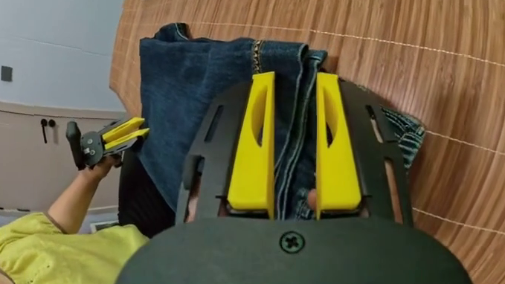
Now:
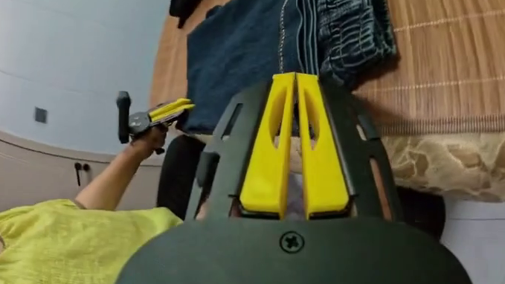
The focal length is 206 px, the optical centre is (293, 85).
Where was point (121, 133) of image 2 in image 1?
[77, 161]
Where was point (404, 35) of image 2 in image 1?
hidden
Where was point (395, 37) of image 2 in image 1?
hidden
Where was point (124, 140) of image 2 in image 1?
[81, 167]
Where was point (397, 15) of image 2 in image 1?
hidden
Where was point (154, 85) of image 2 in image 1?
[116, 53]
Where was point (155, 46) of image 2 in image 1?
out of view
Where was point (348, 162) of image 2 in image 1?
on the gripper
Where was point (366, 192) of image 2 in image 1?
on the gripper
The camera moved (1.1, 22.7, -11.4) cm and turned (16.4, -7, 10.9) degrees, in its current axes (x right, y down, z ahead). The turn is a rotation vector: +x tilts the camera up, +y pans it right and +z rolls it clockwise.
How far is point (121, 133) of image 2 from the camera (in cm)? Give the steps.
Match in image 1: (77, 161)
Lens distortion: too large to triangulate
Depth ≈ 38.5 cm
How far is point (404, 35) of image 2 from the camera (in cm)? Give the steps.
Match in image 1: hidden, so can't triangulate
Depth ≈ 19.4 cm
